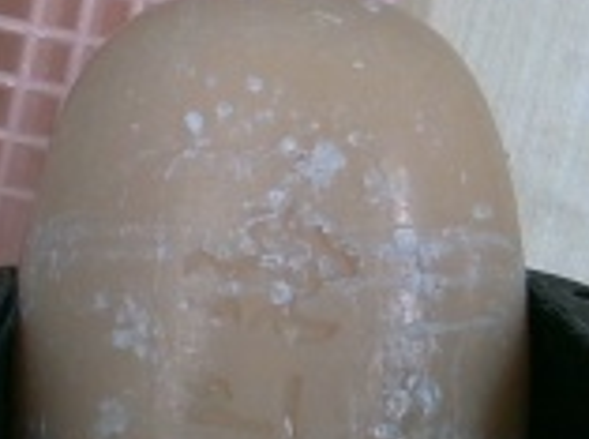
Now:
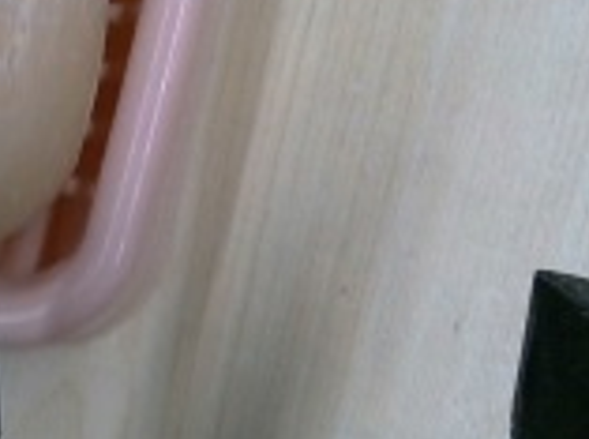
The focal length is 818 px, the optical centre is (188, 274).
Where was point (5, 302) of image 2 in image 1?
hidden
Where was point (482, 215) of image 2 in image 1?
out of view
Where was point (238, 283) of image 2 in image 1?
hidden
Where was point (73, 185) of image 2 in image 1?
hidden
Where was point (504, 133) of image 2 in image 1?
out of view
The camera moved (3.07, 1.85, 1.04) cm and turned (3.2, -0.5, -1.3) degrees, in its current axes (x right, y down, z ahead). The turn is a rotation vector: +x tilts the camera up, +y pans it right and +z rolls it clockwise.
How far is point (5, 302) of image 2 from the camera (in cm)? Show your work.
Match in image 1: hidden, so can't triangulate
Estimated depth ≈ 11.8 cm
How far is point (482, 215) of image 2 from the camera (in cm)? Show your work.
Match in image 1: out of view, so can't triangulate
Estimated depth ≈ 14.7 cm
